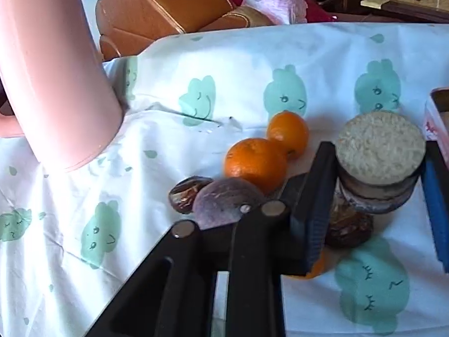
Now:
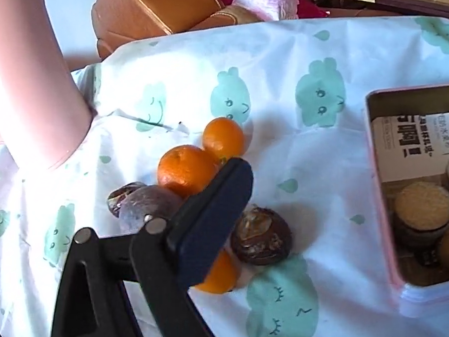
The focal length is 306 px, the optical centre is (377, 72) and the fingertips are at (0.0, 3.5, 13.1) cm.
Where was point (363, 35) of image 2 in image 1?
[415, 39]
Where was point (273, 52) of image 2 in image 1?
[330, 52]
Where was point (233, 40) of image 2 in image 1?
[288, 38]
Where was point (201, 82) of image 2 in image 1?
[254, 78]
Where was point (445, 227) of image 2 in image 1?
out of view
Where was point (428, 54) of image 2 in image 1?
out of view
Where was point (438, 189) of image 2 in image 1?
out of view
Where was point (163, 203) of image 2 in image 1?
[249, 194]
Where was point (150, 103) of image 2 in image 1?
[197, 98]
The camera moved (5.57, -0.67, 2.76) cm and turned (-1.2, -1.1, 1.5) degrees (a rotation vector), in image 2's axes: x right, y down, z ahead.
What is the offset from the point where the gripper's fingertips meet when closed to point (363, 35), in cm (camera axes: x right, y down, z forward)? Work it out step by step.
Match in image 1: (415, 39)
Lens distortion: small
Corrected for the turn = (415, 39) rotated by (1.2, 1.1, -1.5) degrees = (420, 31)
Parallax in x = 420 - 363 = 57 px
Pixels from centre = 420 - 377 = 43 px
Depth = (focal length * move right - pixels from centre * move ahead) / parallax = (306 * 5.57 - 43 * 2.76) / 57 = (1704.42 - 118.68) / 57 = 1585.74 / 57 = 27.8 cm
Right of the camera = (x - centre x) * depth / focal length = (363 - 377) * 27.8 / 306 = -1.3 cm
Down from the camera = (y - centre y) * depth / focal length = (35 - 72) * 27.8 / 306 = -3.4 cm
From the fingertips = (right, down, depth) - fingertips = (-1.3, -3.4, 27.8) - (0.0, 3.5, 13.1) = (-1.3, -6.9, 14.7) cm
Between the fingers? no
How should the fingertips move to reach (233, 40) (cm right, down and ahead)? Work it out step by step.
Match in image 1: (288, 38)
Lens distortion: too large to triangulate
Depth ≈ 28.1 cm
Right of the camera ≈ -14.4 cm
Down from the camera ≈ -3.3 cm
From the fingertips = (right, down, depth) - fingertips = (-14.4, -3.3, 28.1) - (0.0, 3.5, 13.1) = (-14.4, -6.8, 15.0) cm
Between the fingers? no
